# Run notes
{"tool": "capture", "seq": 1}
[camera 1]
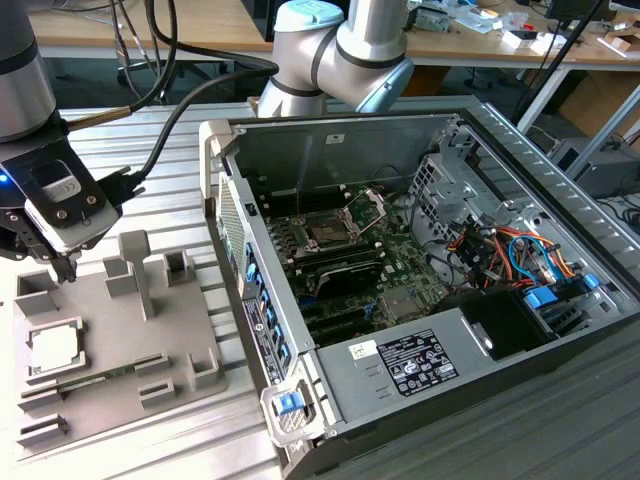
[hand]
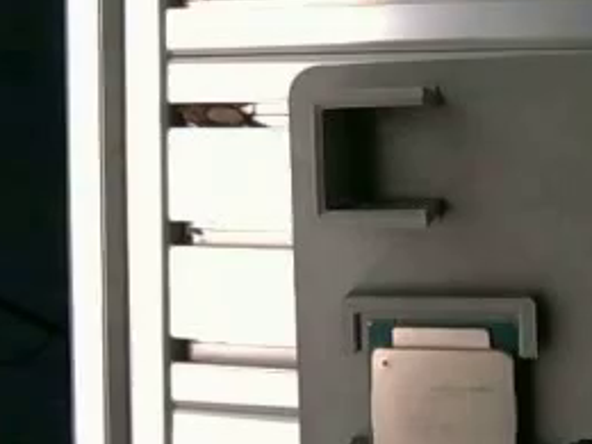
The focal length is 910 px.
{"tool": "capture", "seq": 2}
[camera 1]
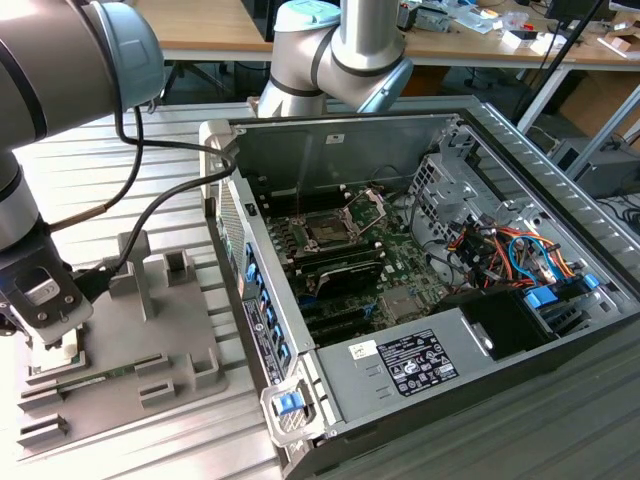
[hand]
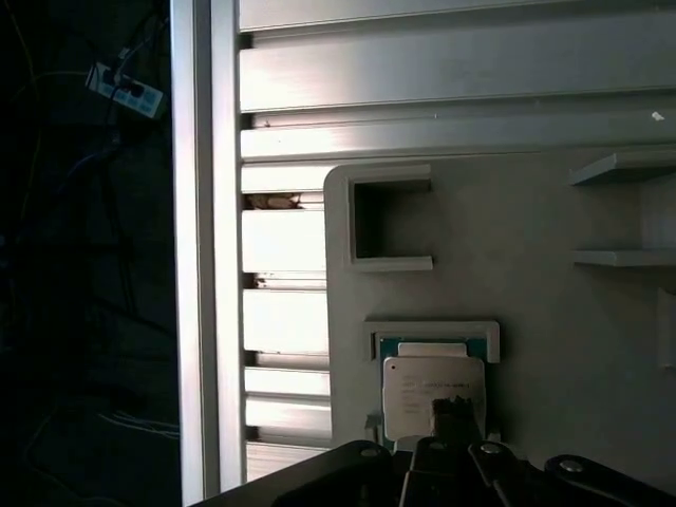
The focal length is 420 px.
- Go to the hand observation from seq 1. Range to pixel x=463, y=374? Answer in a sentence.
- The depth is 26.8 cm.
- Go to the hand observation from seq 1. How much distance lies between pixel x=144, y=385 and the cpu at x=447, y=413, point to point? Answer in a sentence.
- I get 10.3 cm.
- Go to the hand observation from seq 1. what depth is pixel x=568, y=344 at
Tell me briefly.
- Depth: 27.0 cm.
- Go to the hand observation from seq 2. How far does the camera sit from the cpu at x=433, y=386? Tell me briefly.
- 17.6 cm.
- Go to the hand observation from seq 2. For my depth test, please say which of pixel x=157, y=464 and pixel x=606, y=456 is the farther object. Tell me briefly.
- Looks like pixel x=157, y=464.
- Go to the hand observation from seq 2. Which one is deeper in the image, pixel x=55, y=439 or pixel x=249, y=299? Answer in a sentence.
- The more distant is pixel x=55, y=439.
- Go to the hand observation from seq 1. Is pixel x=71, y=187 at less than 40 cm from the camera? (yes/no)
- yes
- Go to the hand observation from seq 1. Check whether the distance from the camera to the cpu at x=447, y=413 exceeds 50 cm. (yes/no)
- no
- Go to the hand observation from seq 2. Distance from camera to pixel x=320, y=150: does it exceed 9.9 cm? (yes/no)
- yes
